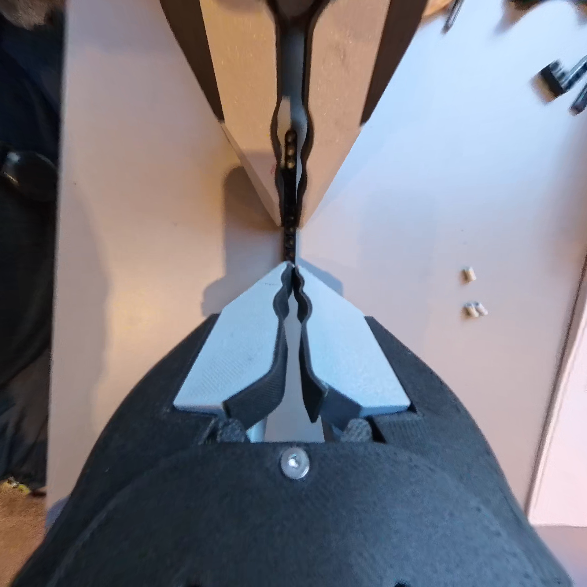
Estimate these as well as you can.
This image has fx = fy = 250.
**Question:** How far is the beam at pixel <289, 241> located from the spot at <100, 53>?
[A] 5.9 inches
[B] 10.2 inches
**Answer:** A

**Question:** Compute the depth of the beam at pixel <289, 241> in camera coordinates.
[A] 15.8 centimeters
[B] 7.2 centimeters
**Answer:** A

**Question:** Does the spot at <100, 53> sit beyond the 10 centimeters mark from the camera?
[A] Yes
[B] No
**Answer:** A

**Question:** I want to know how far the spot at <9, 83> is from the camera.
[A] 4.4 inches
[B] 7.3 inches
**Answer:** B

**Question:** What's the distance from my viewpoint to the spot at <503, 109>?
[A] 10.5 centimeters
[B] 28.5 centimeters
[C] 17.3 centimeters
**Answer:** C

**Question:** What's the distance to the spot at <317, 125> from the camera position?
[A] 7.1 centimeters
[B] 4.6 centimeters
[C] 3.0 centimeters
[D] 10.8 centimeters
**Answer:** D

